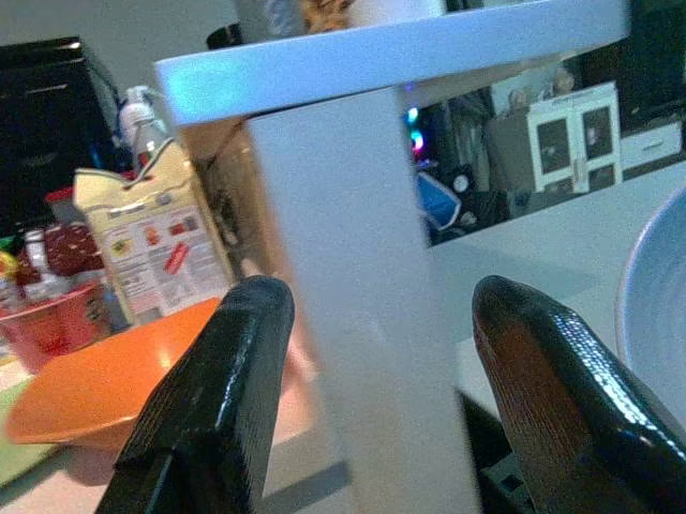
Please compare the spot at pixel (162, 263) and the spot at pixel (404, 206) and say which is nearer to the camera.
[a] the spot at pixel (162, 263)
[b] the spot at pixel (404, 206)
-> b
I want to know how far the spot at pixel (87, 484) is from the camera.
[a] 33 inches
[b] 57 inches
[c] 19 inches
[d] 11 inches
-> d
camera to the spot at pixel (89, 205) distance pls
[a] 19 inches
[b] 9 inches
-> a
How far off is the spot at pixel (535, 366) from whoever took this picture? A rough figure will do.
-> 3 inches
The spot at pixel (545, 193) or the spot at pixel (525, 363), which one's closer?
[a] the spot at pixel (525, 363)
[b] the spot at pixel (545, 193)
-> a
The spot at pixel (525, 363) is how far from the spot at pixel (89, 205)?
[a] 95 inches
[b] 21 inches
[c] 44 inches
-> b
